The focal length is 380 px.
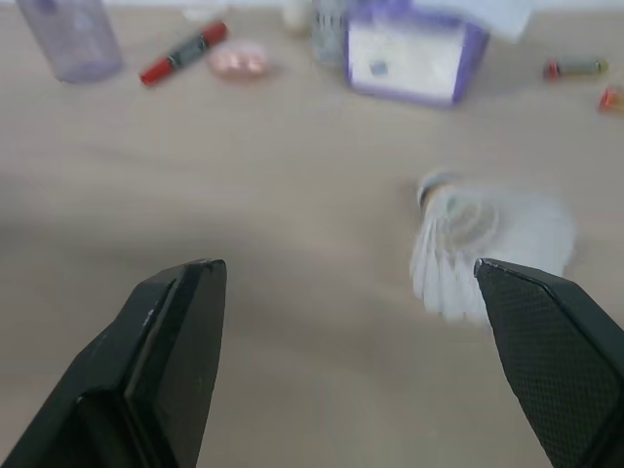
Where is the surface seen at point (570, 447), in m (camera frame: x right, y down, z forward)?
(0.044, 0.036, 0.065)

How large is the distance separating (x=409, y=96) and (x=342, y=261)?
0.577 feet

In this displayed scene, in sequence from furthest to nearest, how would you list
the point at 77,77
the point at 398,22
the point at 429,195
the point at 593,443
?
the point at 77,77 → the point at 398,22 → the point at 429,195 → the point at 593,443

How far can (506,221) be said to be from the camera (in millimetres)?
187

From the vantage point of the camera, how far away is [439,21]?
0.262 meters

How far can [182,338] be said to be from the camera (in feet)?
0.213

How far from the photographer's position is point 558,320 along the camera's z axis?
69mm

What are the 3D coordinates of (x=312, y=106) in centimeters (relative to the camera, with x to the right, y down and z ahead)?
(-0.2, -9.6, 28.7)

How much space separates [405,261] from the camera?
17.3 centimetres

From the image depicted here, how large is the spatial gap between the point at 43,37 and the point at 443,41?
1.156 ft

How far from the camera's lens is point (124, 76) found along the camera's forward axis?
354mm

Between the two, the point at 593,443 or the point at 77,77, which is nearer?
the point at 593,443

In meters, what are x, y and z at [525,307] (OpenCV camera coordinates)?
(0.044, 0.015, 0.080)

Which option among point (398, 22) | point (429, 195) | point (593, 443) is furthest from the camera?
point (398, 22)

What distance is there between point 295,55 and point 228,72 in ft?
0.215

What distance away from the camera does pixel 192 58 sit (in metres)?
0.368

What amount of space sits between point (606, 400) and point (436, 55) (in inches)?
10.63

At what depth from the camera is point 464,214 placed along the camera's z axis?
0.193 metres

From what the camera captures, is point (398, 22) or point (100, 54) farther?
point (100, 54)

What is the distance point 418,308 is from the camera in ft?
0.503

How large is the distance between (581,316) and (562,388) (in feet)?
0.045

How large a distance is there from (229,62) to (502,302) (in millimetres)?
336

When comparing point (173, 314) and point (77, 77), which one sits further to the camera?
point (77, 77)
